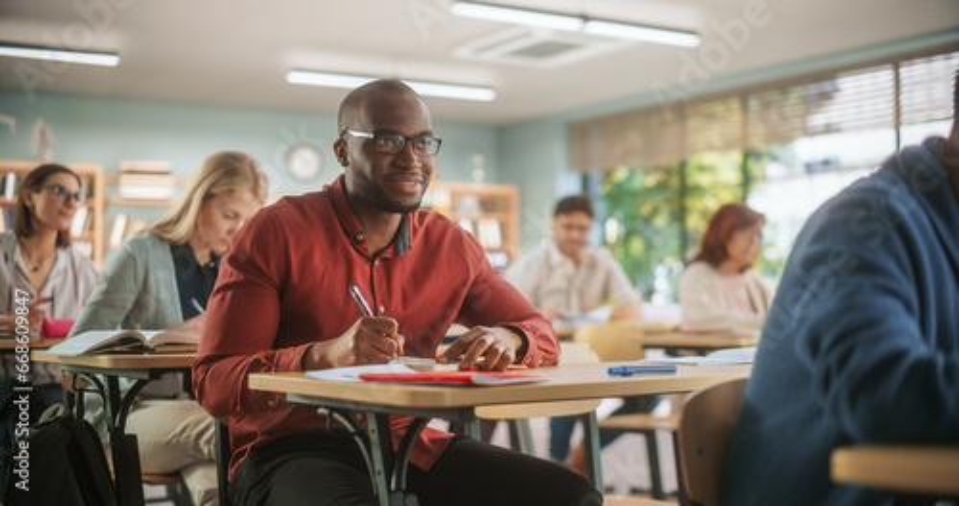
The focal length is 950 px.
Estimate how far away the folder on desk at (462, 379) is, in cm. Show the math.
Edge pixels: (358, 374), (544, 380)
True size across the line of sight ≈ 27.8 cm
Size in pixels = √((544 − 358)² + (380 − 374)²) = 186 px
Distance from the camera = focal length × true size / size in pixels = 950 × 27.8 / 186 = 142.0 cm
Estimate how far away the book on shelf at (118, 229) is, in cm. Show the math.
Edge pixels: (121, 212), (114, 249)
True size across the line of sight ≈ 35.4 cm
Size in pixels = √((121 − 114)² + (249 − 212)²) = 38 px
Distance from the camera = focal length × true size / size in pixels = 950 × 35.4 / 38 = 885.0 cm
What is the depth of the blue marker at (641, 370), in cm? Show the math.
Edge pixels: (607, 371), (676, 369)
True size across the line of sight ≈ 12.9 cm
Size in pixels = √((676 − 607)² + (371 − 369)²) = 69 px
Distance from the camera = focal length × true size / size in pixels = 950 × 12.9 / 69 = 177.6 cm
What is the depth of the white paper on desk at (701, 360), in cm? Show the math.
Edge pixels: (644, 360), (756, 353)
True size across the line of sight ≈ 24.7 cm
Size in pixels = √((756 − 644)² + (360 − 353)²) = 112 px
Distance from the camera = focal length × true size / size in pixels = 950 × 24.7 / 112 = 209.5 cm
